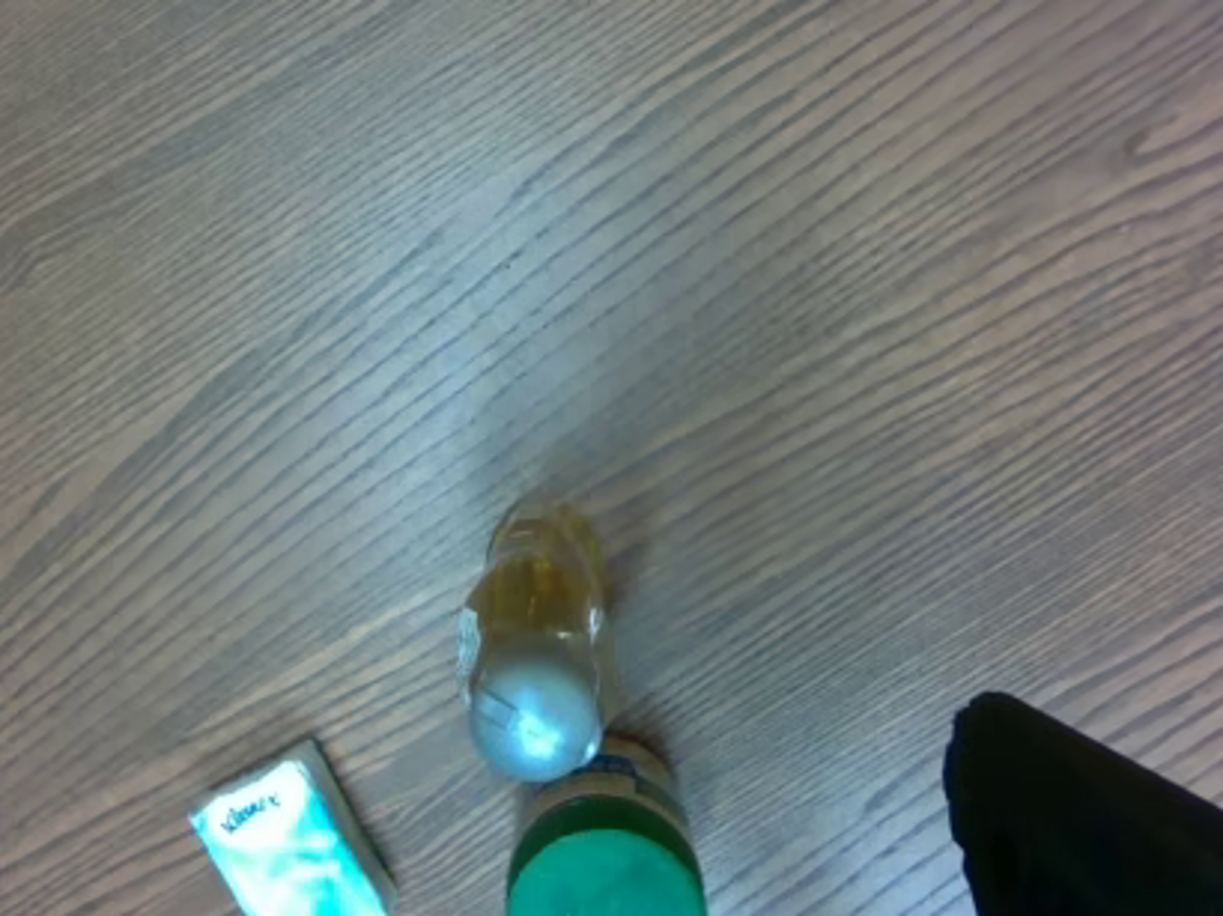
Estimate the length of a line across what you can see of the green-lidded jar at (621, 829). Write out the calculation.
Actual span ≈ 5.6 cm
Endpoints: (520, 829), (687, 829)
Span in the image = 687 − 520 = 167 px
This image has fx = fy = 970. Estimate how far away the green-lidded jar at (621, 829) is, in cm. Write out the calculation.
Distance = focal length × actual span / span in the image = 970 × 5.6 / 167 = 32.5 cm
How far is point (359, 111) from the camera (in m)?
0.394
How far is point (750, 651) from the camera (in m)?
0.386
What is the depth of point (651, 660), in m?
0.389
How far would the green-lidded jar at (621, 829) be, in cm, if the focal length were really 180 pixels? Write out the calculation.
Distance = focal length × actual span / span in the image = 180 × 5.6 / 167 = 6.0 cm
